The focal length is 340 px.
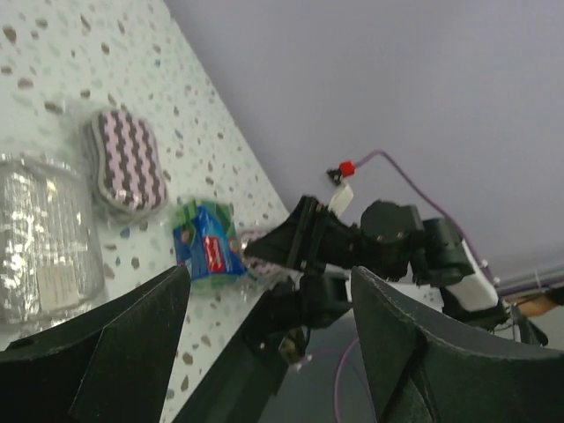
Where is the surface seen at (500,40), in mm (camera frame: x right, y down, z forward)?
(379, -309, 606)

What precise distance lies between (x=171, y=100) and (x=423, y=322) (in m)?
0.654

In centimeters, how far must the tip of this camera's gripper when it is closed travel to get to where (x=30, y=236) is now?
27.8

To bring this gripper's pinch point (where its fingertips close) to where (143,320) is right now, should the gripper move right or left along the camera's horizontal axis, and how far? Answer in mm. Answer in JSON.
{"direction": "left", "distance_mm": 33}

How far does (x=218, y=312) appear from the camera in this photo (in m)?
0.529

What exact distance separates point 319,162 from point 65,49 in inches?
20.35

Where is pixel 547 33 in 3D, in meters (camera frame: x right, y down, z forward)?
(0.441, -0.307, 0.577)

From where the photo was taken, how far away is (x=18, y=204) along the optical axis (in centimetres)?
31.3

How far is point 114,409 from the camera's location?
82mm

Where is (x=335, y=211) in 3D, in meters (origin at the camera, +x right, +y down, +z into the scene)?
(0.067, -0.003, 0.482)

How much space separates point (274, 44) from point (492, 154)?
506 millimetres

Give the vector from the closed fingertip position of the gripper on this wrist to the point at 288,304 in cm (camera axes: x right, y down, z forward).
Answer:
(1.0, 13.0, 44.0)

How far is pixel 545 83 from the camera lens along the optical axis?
604mm

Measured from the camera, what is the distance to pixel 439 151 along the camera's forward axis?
70.8cm

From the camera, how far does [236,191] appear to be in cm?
69.4

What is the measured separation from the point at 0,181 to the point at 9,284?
0.097 meters

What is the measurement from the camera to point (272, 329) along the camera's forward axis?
0.601 m

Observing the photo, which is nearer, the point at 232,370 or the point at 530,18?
the point at 232,370

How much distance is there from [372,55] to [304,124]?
0.200 m

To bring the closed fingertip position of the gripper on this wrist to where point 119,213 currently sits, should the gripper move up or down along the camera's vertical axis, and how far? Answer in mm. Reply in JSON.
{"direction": "up", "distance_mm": 25}

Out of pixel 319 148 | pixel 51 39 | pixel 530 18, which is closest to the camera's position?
pixel 51 39

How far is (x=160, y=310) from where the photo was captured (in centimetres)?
11.3

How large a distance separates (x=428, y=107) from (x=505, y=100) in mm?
134

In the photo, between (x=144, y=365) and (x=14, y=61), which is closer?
(x=144, y=365)

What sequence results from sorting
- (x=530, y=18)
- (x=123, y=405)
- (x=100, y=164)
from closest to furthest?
(x=123, y=405) < (x=100, y=164) < (x=530, y=18)

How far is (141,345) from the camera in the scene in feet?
0.320

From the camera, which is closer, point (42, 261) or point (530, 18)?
point (42, 261)
